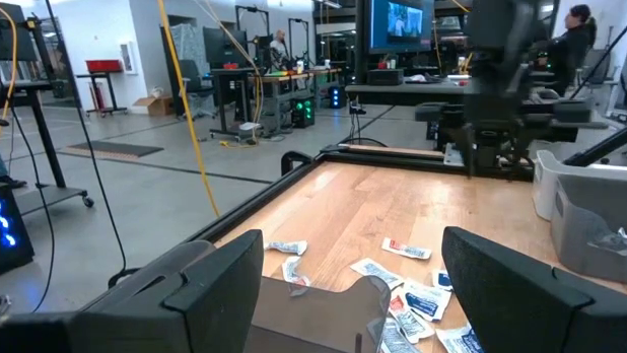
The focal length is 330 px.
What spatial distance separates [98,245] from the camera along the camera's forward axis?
2101 mm

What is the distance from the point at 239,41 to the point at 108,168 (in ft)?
7.936

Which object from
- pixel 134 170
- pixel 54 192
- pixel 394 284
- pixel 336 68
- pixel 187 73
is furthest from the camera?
pixel 336 68

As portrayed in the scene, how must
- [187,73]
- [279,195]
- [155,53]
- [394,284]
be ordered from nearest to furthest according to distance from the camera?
1. [394,284]
2. [279,195]
3. [187,73]
4. [155,53]

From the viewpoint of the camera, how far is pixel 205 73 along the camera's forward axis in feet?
15.403

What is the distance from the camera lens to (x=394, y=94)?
3.773 ft

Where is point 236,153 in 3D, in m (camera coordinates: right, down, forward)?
(-0.913, -0.271, 3.960)

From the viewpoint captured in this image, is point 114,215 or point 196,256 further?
point 114,215

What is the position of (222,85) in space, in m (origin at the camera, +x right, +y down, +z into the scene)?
(-1.246, -1.246, 4.561)

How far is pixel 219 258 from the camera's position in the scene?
0.083m

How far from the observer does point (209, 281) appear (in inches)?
2.78

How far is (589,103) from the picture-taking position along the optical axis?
1.096ft

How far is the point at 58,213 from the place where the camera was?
258.0 cm

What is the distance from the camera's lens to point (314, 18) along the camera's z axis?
4955 millimetres

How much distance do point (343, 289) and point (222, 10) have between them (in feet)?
17.415

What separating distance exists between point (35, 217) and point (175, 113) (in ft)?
12.336

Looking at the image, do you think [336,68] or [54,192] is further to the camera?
[336,68]

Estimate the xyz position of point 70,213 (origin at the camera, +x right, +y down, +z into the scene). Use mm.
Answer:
(-1894, 290, 2573)

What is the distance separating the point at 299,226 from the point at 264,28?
4.977 meters

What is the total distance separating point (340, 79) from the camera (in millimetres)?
5366

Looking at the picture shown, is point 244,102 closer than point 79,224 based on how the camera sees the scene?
No

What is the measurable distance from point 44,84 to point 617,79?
17.298ft

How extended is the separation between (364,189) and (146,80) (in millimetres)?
5809
